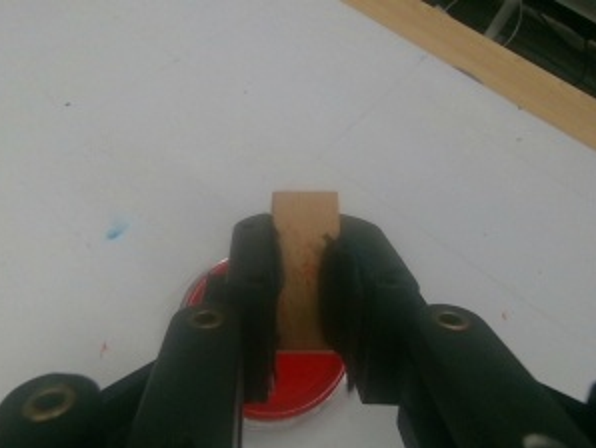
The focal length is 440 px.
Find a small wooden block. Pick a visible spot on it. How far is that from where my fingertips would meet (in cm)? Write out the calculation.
Where the fingertips would meet: at (301, 265), depth ≈ 11.2 cm
Small wooden block: at (305, 211), depth ≈ 10.8 cm
Forward = object depth − fingertip depth = 10.8 − 11.2 = -0.4 cm
Right of the fingertips ≈ 0.1 cm
Down from the fingertips ≈ -1.4 cm
Distance = √(forward² + right² + down²) = √((-0.4)² + 0.1² + (-1.4)²) = 1.5 cm
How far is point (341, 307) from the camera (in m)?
0.09
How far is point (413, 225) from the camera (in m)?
0.25
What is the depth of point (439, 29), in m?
0.38
